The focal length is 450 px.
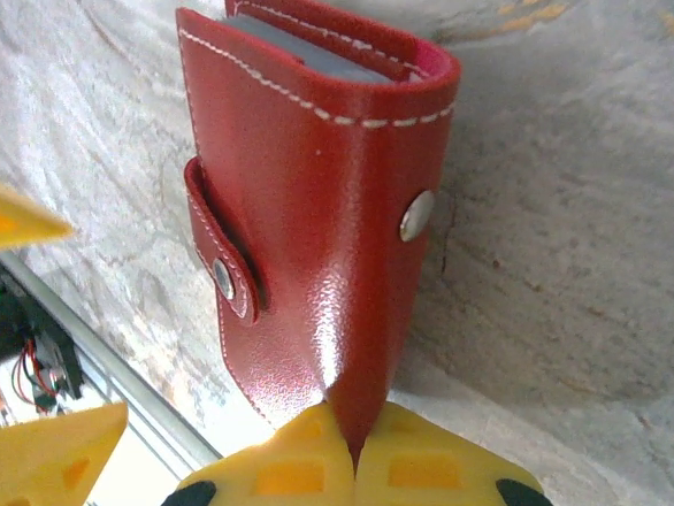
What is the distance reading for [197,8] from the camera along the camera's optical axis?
0.383 feet

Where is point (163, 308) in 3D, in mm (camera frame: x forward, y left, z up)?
(202, 77, -25)

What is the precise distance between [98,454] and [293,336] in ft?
0.19

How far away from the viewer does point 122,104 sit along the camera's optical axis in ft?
0.53

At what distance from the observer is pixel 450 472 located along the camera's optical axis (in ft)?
0.22

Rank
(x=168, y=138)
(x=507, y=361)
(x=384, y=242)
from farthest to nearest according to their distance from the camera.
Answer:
(x=168, y=138)
(x=507, y=361)
(x=384, y=242)

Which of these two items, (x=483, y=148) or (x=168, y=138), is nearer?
(x=483, y=148)

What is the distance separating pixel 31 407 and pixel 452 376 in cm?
50.6

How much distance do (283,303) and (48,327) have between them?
0.35 meters

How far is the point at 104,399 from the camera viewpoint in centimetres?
34.9

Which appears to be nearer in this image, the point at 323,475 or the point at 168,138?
the point at 323,475

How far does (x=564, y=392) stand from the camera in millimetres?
85

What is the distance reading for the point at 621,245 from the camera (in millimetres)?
69

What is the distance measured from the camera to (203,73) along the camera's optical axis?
0.296 feet

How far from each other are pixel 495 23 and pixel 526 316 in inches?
2.04

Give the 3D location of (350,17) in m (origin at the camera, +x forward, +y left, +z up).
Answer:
(0.073, -0.002, 0.038)

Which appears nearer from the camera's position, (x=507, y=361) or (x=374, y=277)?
(x=374, y=277)

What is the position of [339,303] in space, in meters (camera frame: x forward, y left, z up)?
(0.069, 0.000, -0.008)

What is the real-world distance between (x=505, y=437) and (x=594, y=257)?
4.8 cm

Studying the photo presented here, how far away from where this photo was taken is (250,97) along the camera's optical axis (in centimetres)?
7.4

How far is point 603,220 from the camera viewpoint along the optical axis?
70 millimetres

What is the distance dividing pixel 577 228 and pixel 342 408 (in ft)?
0.17

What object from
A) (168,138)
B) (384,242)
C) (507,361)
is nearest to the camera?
(384,242)
